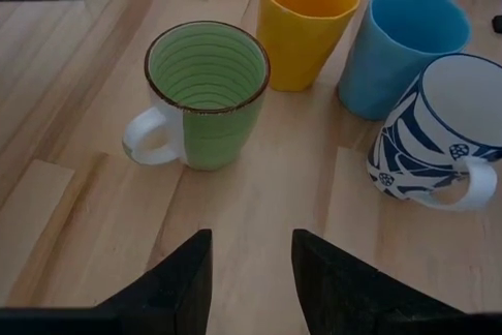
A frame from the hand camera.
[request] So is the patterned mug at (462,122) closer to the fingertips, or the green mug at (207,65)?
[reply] green mug
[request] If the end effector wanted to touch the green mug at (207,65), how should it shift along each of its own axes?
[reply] 2.6 cm left / 5.7 cm up / 18.9 cm forward
